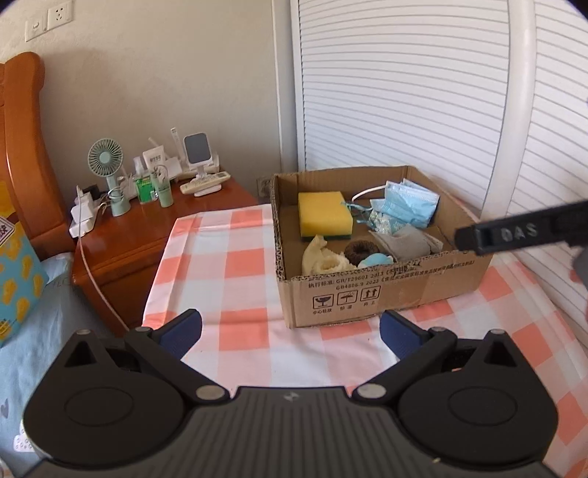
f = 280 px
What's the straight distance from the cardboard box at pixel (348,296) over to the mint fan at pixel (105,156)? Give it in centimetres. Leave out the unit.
66.8
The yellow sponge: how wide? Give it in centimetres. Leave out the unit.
6.9
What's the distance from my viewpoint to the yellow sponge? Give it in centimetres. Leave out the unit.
36.5
